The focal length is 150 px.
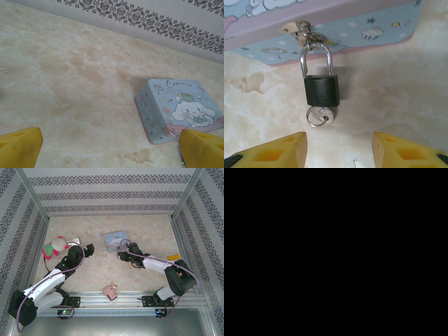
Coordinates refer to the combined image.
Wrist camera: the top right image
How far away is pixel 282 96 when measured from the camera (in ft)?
0.56

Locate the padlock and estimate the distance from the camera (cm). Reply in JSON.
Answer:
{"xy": [322, 90], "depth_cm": 12.0}

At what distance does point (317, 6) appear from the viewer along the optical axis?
8.3 centimetres

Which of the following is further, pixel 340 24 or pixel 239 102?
pixel 239 102

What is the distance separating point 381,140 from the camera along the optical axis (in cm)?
7.7

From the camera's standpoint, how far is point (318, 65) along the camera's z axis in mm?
163

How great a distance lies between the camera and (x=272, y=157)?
0.07 metres

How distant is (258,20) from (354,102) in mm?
102

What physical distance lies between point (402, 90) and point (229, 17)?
14.9cm

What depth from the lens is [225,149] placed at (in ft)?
0.62

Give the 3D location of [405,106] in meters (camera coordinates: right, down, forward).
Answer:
(0.060, 0.019, 0.126)

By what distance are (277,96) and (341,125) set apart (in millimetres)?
84

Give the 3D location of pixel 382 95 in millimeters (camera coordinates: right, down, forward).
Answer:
(42, 11, 135)

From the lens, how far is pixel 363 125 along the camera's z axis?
136 millimetres

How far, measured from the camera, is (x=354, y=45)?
0.14 m

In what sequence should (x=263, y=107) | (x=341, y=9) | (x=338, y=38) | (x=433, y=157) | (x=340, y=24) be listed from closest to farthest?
(x=433, y=157), (x=341, y=9), (x=340, y=24), (x=338, y=38), (x=263, y=107)

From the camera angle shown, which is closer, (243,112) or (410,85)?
(410,85)

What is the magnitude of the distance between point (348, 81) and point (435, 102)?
7.7 cm
